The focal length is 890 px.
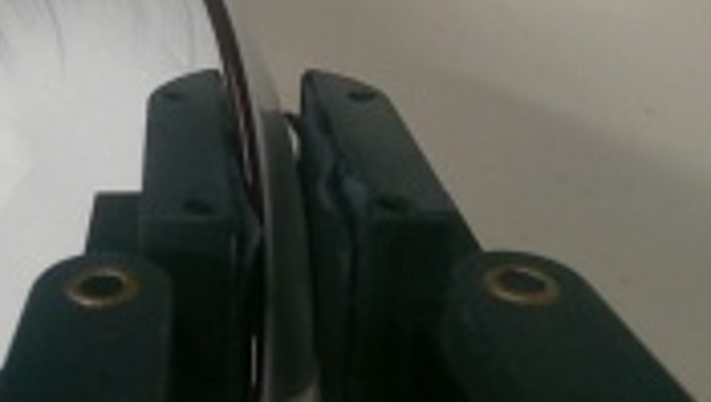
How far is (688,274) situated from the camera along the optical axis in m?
0.120

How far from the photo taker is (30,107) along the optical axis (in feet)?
0.631

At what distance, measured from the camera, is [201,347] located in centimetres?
7.5

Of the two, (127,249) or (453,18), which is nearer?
(127,249)

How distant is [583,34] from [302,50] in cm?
5.2

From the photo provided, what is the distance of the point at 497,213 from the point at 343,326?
0.195 feet

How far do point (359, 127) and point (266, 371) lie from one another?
0.028 m

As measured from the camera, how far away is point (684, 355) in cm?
11.8

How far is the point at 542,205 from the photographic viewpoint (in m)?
0.133

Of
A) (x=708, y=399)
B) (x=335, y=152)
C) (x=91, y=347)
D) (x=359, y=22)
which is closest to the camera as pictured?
(x=91, y=347)

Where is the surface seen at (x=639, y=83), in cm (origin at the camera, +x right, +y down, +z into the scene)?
(3.9, -1.7, 13.1)

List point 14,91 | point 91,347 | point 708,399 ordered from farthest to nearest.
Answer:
1. point 14,91
2. point 708,399
3. point 91,347

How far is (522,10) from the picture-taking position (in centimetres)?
14.4

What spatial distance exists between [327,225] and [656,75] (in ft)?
0.215

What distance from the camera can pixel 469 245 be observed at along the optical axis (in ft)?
0.264

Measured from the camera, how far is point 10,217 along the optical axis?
0.635ft

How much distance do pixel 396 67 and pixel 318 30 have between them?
2.0 centimetres

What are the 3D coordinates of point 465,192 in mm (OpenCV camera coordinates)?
(16, -2, 140)

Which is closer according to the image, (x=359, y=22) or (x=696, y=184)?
(x=696, y=184)

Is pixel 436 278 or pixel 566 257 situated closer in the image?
pixel 436 278

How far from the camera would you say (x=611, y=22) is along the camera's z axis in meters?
0.136

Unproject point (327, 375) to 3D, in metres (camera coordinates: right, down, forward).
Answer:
(-0.003, 0.016, 0.085)
